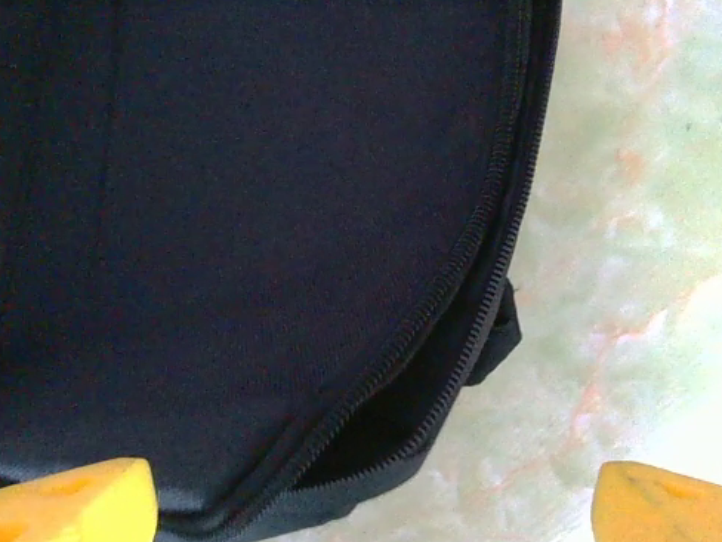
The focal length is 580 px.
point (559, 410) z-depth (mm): 222
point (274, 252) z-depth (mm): 191
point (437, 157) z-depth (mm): 171
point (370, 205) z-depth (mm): 180
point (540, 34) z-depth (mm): 161
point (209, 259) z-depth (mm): 200
